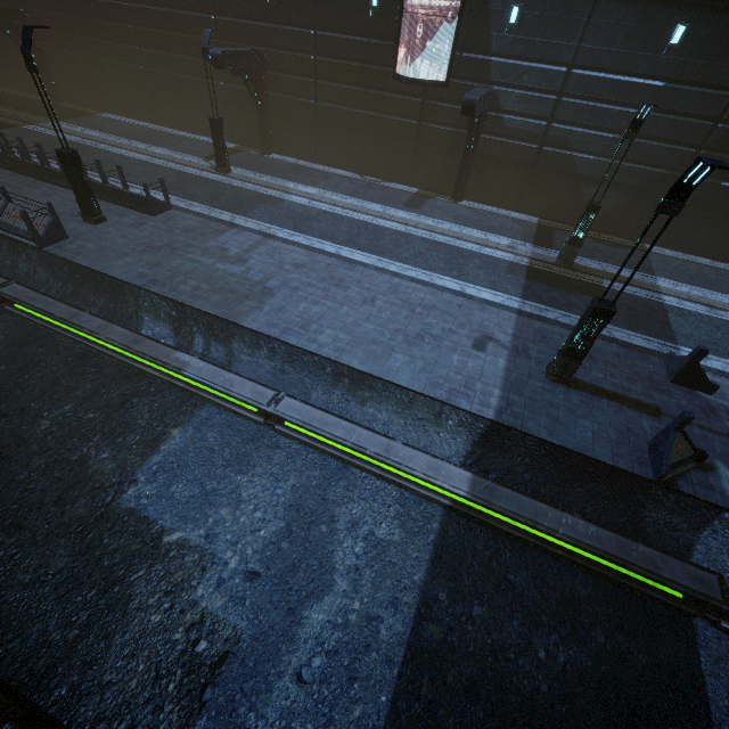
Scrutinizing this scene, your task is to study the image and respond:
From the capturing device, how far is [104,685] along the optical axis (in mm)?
5738

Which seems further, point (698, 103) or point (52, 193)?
point (52, 193)

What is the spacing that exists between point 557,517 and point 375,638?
14.3ft

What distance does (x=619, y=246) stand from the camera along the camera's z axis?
1722 centimetres

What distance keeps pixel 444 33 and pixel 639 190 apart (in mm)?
11256

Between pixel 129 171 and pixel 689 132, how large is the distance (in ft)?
82.9

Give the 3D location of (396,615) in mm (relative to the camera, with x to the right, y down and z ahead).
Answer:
(602, 4659, 6762)

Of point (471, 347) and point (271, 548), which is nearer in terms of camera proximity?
point (271, 548)

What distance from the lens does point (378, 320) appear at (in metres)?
11.4

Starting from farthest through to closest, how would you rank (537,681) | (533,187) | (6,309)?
(533,187)
(6,309)
(537,681)

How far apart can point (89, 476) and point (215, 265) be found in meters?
7.60

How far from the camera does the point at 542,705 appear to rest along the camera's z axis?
19.8 ft

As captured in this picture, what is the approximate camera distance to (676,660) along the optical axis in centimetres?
667

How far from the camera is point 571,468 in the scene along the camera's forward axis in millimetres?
8602

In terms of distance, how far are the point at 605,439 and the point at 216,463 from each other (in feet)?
30.6

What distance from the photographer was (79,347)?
10.9 meters

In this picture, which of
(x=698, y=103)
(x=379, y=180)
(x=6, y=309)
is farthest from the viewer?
(x=379, y=180)

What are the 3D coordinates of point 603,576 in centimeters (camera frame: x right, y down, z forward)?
(494, 439, 754)

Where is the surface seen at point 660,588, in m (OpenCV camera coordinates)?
(5.95, 4.50, 7.33)

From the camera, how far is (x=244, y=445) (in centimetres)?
901

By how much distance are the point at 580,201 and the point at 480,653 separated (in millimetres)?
19361

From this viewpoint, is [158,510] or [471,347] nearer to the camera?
[158,510]

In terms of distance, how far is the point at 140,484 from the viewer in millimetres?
8078
